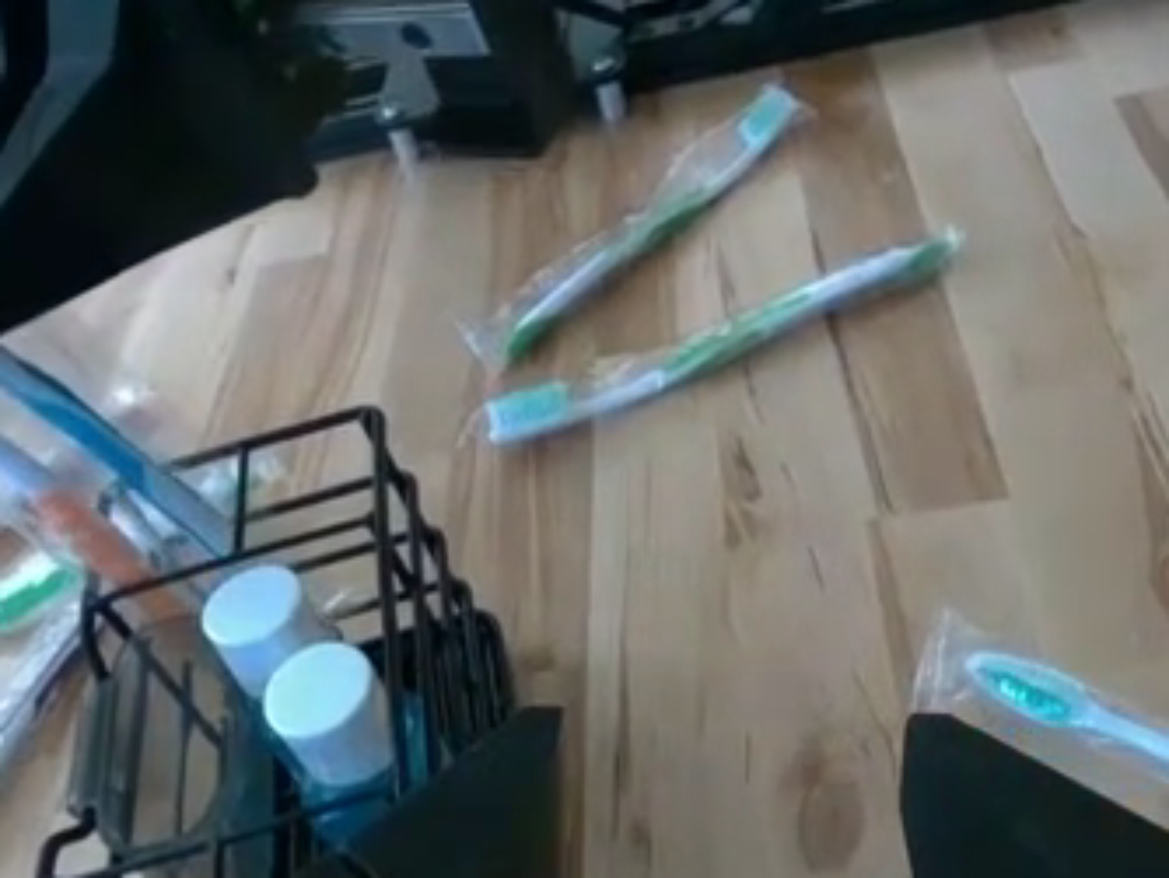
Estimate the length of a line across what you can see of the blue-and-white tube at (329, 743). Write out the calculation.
True size ≈ 2.0 cm
Endpoints: (292, 761), (387, 716)
Apparent size = √((387 − 292)² + (761 − 716)²) = 105 px
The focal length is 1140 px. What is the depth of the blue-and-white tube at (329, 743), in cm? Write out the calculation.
Distance from the camera = focal length × true size ÷ apparent size = 1140 × 2.0 ÷ 105 = 21.7 cm
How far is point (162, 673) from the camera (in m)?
0.248
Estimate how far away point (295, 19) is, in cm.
22.3
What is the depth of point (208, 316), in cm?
51.9
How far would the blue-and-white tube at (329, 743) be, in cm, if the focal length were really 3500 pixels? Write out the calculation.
Distance from the camera = focal length × true size ÷ apparent size = 3500 × 2.0 ÷ 105 = 66.7 cm
